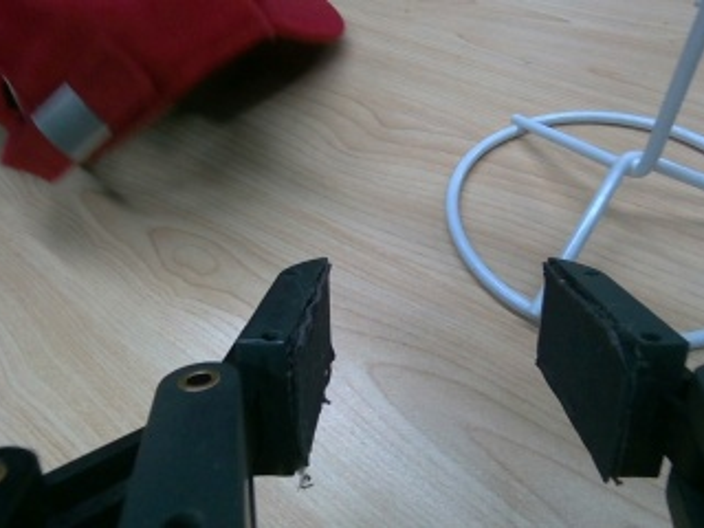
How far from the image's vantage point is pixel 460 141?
0.780 feet

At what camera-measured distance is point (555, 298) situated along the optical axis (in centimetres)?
9.3

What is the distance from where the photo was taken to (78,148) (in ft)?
0.675

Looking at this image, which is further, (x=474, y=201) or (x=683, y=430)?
(x=474, y=201)

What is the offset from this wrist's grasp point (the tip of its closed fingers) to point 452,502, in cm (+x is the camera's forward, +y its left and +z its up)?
(2.2, -0.9, -6.1)

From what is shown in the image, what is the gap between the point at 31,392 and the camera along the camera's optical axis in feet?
0.591

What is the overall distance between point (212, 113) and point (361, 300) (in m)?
0.170

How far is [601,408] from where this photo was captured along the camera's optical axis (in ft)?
0.246

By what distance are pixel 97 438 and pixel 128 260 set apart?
0.264 feet

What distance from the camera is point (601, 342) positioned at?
0.245 feet

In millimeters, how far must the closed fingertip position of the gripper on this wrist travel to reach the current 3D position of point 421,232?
93

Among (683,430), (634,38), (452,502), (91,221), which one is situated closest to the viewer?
(683,430)

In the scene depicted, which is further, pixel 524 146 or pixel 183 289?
pixel 524 146

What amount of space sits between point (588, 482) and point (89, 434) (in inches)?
6.20

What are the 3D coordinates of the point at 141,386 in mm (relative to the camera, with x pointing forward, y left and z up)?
(174, 73, -43)

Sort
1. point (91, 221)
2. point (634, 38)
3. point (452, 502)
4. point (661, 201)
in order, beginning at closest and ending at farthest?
point (452, 502) < point (661, 201) < point (91, 221) < point (634, 38)

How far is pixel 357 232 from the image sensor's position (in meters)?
0.207

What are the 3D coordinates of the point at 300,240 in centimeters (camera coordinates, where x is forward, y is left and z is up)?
(20.9, 2.2, 1.0)

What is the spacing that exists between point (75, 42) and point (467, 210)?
0.552 ft

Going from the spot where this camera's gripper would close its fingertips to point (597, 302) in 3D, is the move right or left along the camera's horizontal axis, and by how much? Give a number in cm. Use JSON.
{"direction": "right", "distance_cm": 2.4}

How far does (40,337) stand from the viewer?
0.196m

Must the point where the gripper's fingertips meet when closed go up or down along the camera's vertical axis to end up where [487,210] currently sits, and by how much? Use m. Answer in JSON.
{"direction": "up", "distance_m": 0.030}

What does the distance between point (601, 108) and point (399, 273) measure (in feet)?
0.492

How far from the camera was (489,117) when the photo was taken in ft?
0.814

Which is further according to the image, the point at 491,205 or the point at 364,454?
the point at 491,205

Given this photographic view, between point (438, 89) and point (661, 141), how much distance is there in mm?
144

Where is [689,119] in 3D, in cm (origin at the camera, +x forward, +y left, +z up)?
(22.4, -17.0, 7.3)
